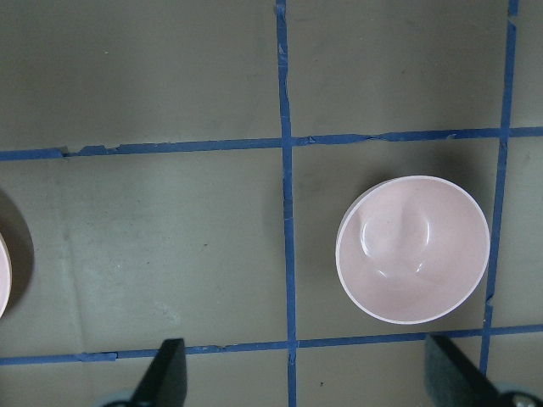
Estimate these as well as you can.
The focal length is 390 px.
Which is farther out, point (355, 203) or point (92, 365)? point (92, 365)
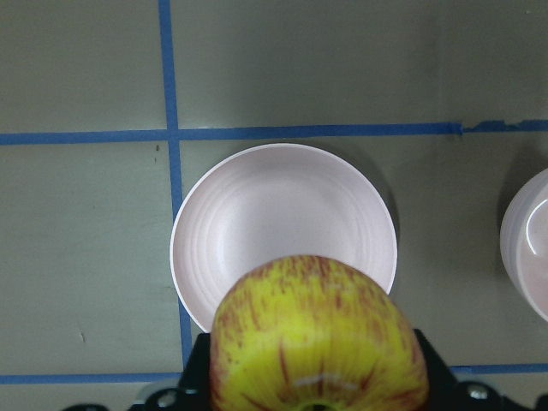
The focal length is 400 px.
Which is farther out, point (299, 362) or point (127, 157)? point (127, 157)
